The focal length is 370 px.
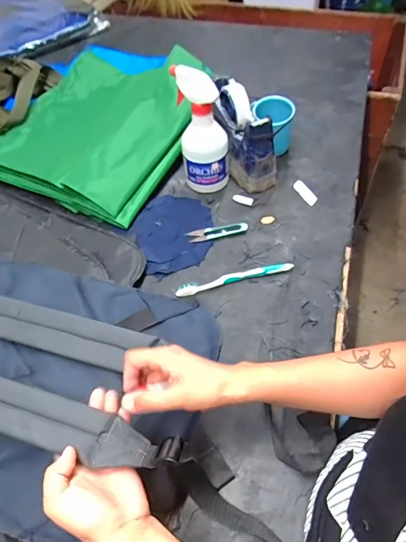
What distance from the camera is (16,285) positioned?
0.52m

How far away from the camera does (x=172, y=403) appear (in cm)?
33.6

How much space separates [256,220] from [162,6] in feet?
5.21

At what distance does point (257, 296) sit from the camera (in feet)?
1.78

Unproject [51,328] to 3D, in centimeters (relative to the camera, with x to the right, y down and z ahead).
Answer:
(-19.4, 7.5, 48.0)

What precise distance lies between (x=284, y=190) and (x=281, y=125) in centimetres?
11.8

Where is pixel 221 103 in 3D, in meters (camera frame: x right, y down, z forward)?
(0.034, -0.291, 0.686)

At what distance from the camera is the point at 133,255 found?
58.8cm

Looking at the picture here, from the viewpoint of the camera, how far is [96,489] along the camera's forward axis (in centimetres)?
31.4

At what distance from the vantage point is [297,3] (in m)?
1.78

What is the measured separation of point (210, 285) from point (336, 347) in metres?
0.20

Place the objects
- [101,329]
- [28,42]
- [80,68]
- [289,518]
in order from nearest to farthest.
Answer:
[289,518]
[101,329]
[80,68]
[28,42]

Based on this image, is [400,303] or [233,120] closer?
[233,120]

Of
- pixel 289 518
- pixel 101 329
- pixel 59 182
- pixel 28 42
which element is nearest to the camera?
pixel 289 518

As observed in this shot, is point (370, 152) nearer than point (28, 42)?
No

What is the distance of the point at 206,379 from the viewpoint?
1.159 ft

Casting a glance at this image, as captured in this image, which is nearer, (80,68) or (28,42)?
(80,68)

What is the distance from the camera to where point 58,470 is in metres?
0.32

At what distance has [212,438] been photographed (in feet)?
1.39

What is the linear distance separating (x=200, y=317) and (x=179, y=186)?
12.28 inches

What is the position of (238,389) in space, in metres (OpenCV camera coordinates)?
(0.036, 0.118, 0.354)

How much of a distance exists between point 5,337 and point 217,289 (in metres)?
0.29

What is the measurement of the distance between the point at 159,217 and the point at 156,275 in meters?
0.12
